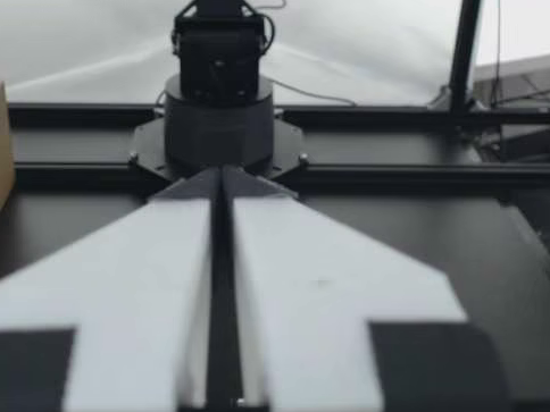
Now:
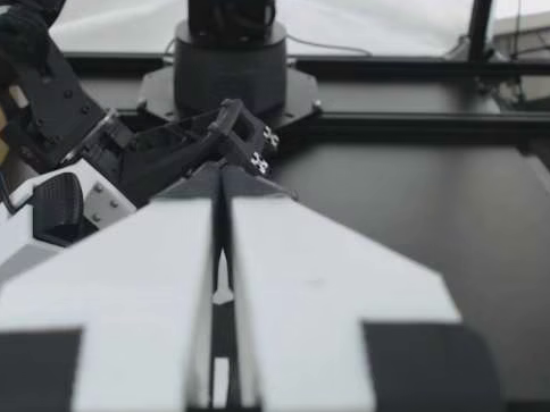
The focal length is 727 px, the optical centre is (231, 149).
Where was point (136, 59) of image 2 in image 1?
[126, 110]
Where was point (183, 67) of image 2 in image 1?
[174, 122]
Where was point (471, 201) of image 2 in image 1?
[452, 253]
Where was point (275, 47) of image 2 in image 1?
[263, 102]
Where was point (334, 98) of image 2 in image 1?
[320, 150]
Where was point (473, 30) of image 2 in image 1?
[454, 79]
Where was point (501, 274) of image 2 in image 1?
[481, 327]
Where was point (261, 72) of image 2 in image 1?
[249, 127]
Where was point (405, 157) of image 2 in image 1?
[389, 209]
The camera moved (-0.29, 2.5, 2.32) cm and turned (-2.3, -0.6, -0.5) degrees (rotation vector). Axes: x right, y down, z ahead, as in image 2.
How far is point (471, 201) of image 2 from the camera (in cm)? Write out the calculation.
In image 1: (452, 253)
Lens distortion: small
Without the rotation = (452, 253) rotated by (2.3, 0.6, 0.5) degrees = (458, 226)
Disparity in y = 226 − 201 = 25 px
Pixels from centre = 226 − 149 = 77 px
Depth = (focal length × move down − pixels from centre × move ahead) ÷ disparity = (727 × 2.5 − 77 × 2.32) ÷ 25 = (1817.5 − 178.64) ÷ 25 = 1638.86 ÷ 25 = 65.6 cm
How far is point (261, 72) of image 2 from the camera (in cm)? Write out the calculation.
In image 1: (249, 127)
Lens distortion: small
Without the rotation = (249, 127) rotated by (2.3, 0.6, 0.5) degrees = (257, 98)
Disparity in y = 98 − 72 = 26 px
Pixels from centre = 98 − 149 = -51 px
Depth = (focal length × move down − pixels from centre × move ahead) ÷ disparity = (727 × 2.5 − (-51) × 2.32) ÷ 26 = (1817.5 − (-118.32)) ÷ 26 = 1935.82 ÷ 26 = 74.5 cm
